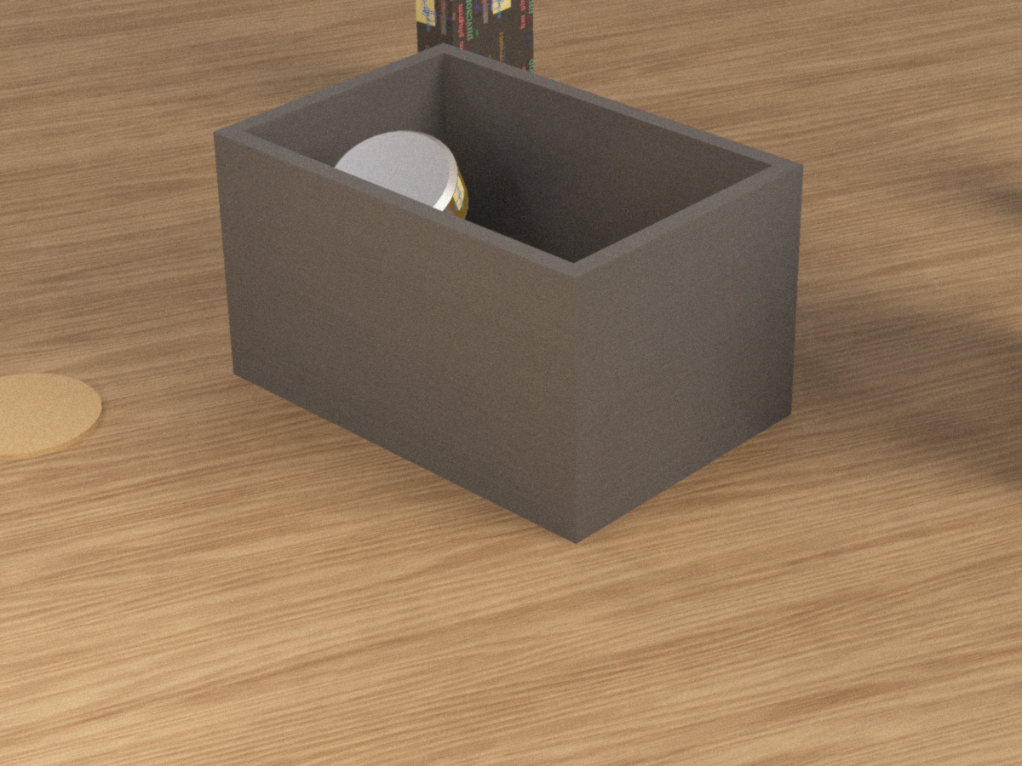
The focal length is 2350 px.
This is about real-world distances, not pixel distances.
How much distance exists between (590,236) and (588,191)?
3.1 cm

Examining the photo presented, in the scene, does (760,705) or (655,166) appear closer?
(760,705)

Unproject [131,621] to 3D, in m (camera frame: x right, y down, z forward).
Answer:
(-0.207, 0.130, 1.283)

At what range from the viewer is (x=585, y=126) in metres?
1.484

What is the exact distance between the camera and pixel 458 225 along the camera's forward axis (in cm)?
132.0

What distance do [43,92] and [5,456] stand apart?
1.965 ft

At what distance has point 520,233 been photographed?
1565 millimetres

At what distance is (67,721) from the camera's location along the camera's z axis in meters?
1.206

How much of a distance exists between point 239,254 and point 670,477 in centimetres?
30.8

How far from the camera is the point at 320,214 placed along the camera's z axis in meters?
1.397

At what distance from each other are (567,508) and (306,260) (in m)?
0.231

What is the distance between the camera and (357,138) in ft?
4.984

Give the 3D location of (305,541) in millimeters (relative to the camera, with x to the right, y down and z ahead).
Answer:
(-118, 91, 1350)

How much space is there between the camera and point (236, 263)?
4.847 feet

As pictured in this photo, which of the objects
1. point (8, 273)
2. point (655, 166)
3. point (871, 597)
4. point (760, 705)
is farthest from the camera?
point (8, 273)

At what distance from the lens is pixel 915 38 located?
2029 mm

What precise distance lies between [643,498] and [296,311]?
249mm

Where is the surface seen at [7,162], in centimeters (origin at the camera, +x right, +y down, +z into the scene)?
(-39.2, -17.1, 182.7)

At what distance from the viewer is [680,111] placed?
6.219 feet

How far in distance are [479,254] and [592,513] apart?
0.537 ft

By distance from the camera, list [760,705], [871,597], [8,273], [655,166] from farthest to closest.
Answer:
1. [8,273]
2. [655,166]
3. [871,597]
4. [760,705]

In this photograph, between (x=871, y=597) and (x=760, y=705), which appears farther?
(x=871, y=597)
